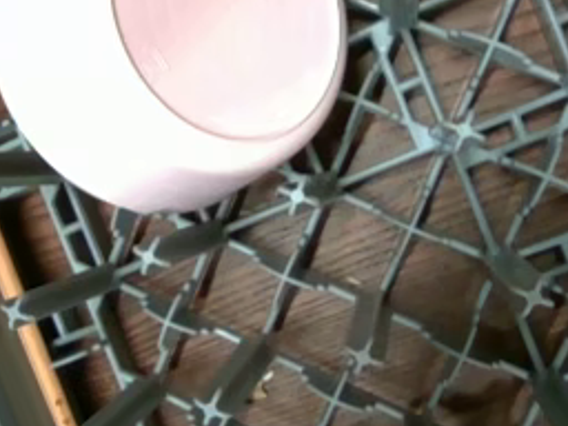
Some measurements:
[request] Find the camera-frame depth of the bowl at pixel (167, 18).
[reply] 20.0 centimeters
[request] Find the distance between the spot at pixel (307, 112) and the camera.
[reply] 23.0 centimeters
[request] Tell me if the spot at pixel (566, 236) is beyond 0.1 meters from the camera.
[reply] yes
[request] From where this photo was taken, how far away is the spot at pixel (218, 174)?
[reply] 21.8 centimeters
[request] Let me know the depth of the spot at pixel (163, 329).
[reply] 31.1 centimeters
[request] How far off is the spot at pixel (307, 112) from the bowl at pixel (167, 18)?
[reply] 5.4 centimeters
